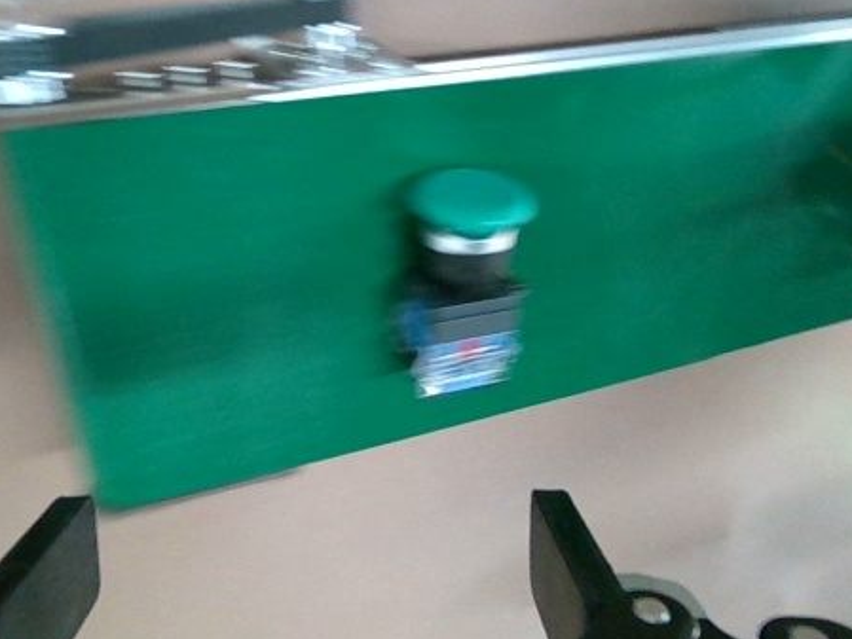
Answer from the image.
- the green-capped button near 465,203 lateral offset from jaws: Right: 4.4 cm
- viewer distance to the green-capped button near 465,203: 25.0 cm
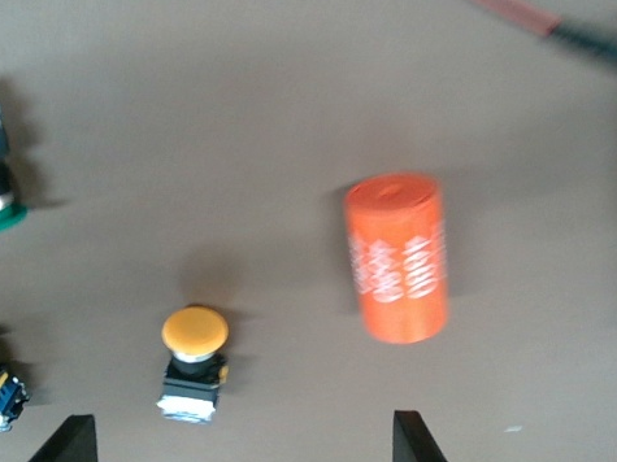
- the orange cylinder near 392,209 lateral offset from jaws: Right: 6.4 cm
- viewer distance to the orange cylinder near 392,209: 23.8 cm
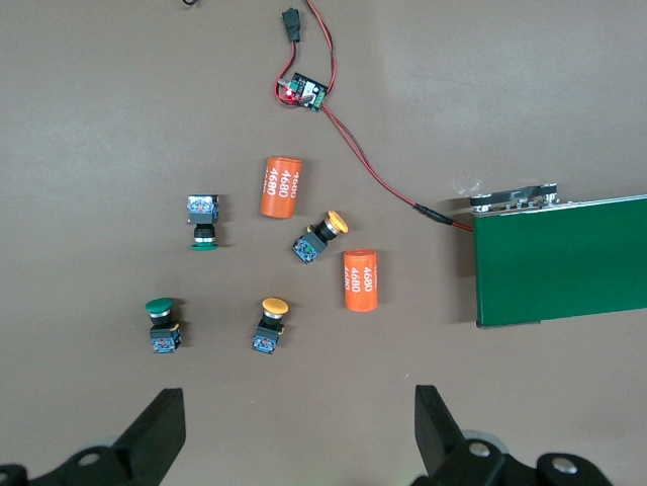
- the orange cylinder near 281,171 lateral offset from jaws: Left: 5.0 cm
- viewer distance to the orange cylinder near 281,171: 51.9 cm
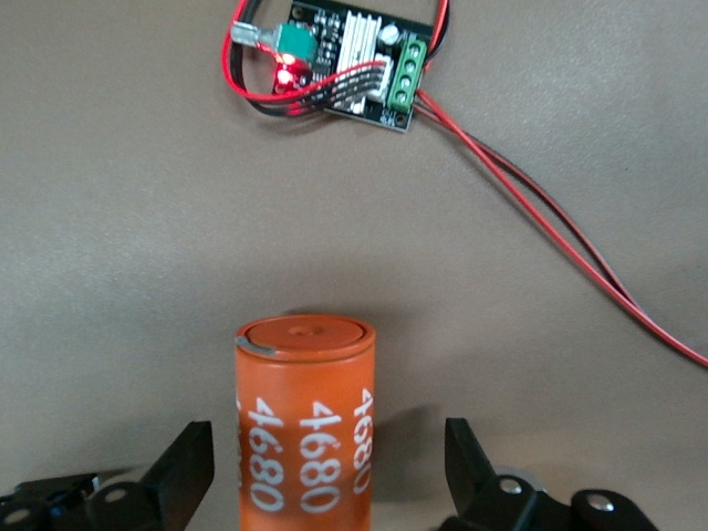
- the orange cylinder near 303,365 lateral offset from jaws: Left: 0.5 cm
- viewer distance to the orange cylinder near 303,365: 11.9 cm
